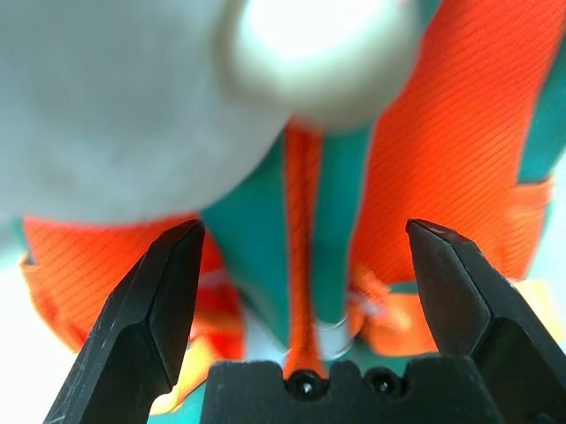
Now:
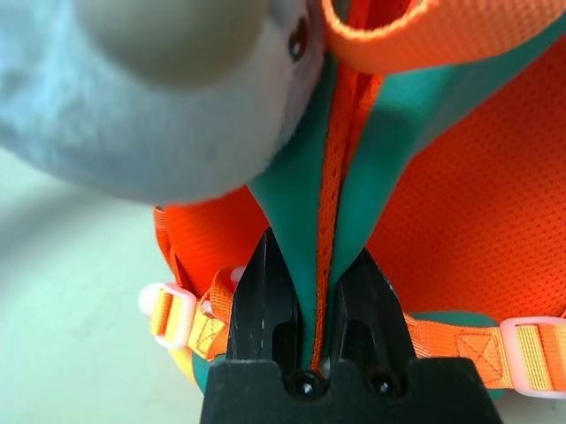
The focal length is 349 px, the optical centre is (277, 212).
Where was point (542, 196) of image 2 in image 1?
out of view
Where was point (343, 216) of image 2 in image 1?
moved
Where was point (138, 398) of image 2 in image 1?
out of view
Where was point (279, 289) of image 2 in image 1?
moved
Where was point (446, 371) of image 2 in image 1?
on the gripper
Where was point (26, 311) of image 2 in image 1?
out of view
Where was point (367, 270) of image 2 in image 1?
moved
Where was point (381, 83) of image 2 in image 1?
moved
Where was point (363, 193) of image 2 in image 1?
moved
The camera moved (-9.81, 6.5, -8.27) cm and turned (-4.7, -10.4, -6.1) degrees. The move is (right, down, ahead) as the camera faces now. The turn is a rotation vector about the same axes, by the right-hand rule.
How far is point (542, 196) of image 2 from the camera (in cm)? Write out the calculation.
In image 1: out of view, so can't triangulate
Depth by eye: about 10.9 cm
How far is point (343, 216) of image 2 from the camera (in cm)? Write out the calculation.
In image 1: it moved, so can't triangulate
Depth by eye: about 8.0 cm
